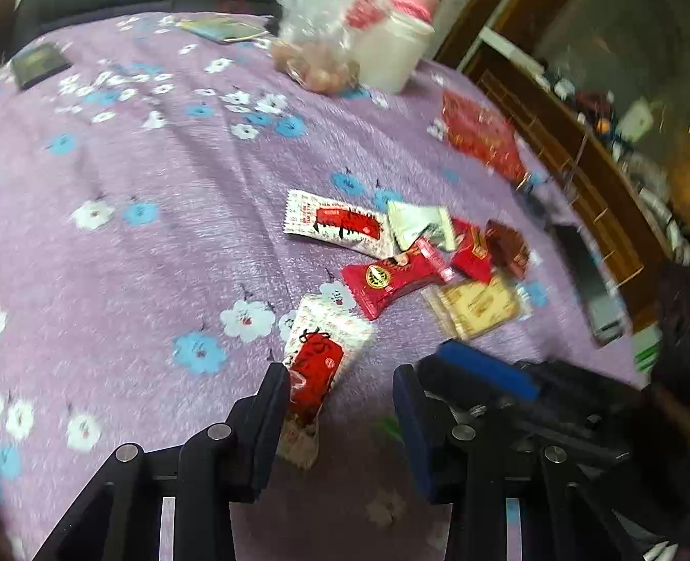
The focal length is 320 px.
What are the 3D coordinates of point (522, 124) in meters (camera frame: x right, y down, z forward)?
(0.631, -0.565, 0.908)

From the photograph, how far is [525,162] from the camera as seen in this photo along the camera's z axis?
0.384 metres

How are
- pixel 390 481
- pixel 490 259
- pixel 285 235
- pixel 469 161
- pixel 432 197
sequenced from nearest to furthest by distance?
pixel 390 481 < pixel 285 235 < pixel 490 259 < pixel 432 197 < pixel 469 161

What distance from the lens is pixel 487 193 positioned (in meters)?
0.301

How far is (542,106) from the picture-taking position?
0.815 m

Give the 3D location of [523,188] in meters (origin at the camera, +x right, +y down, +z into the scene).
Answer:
(0.220, -0.116, 0.338)

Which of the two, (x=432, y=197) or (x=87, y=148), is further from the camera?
(x=432, y=197)

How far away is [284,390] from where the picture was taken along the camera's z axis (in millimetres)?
101

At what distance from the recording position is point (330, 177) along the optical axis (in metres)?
0.223

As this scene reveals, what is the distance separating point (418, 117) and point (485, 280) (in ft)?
0.760

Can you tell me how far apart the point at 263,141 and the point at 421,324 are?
17.0 centimetres

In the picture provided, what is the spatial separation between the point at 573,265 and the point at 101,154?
45.7cm

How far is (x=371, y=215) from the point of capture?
0.205 meters

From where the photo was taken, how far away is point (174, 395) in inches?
4.69

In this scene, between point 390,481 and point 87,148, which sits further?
point 87,148

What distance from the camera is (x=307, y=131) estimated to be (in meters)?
0.240

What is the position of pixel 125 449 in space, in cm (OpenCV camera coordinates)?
(-5.9, 4.5, 6.2)

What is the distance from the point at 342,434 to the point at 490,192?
283mm

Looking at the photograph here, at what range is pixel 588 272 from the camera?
30.0 cm

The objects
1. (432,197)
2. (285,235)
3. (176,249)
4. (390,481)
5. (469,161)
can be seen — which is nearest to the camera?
(390,481)

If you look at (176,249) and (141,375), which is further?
(176,249)

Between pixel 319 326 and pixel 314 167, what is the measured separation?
130mm

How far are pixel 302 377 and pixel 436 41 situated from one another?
1.784 m
